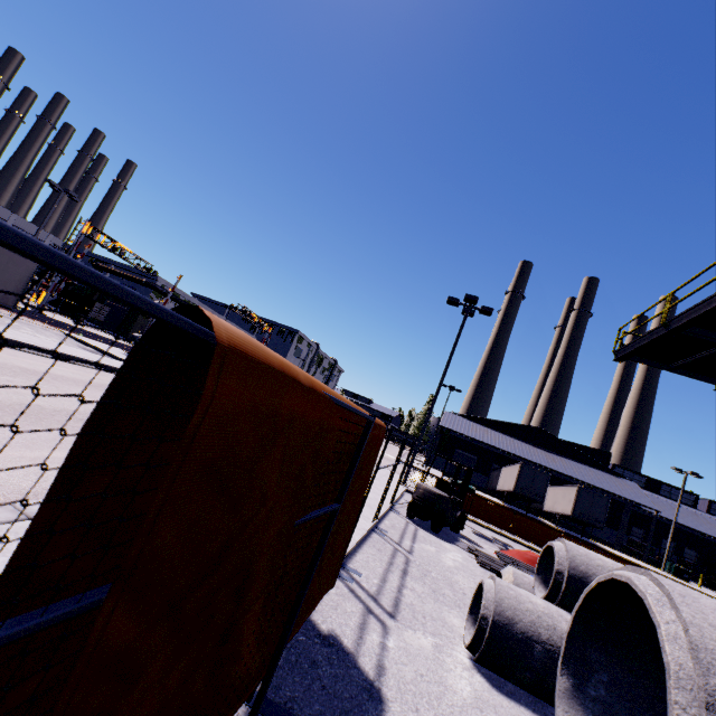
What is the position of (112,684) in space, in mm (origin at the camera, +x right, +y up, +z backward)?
(-554, -735, -807)

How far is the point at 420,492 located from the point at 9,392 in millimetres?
10688

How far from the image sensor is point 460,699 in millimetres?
3674

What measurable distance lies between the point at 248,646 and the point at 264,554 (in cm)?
74

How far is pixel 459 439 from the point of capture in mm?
49469

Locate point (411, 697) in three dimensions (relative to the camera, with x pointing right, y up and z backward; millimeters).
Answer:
(506, -3234, -3410)

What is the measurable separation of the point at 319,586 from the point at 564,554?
3782 millimetres

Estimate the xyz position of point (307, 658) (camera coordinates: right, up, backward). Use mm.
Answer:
(-477, -2814, -3354)

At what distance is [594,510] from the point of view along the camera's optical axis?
3106 cm

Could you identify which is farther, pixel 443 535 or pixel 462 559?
pixel 443 535

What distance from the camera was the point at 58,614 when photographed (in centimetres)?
75

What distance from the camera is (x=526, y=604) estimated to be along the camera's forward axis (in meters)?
4.57

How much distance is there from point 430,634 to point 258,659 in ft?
11.3

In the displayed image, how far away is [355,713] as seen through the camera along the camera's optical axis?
9.70 ft

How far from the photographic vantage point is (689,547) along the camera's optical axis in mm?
45969

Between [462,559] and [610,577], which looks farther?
[462,559]

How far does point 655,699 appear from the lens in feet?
11.8

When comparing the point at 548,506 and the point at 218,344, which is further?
the point at 548,506

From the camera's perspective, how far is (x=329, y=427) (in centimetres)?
182

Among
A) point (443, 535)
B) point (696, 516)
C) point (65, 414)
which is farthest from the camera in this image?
point (696, 516)

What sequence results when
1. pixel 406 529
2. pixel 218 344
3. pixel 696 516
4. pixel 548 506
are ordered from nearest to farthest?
pixel 218 344
pixel 406 529
pixel 548 506
pixel 696 516

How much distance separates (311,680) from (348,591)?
1.94 m

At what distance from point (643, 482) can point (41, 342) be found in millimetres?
67885
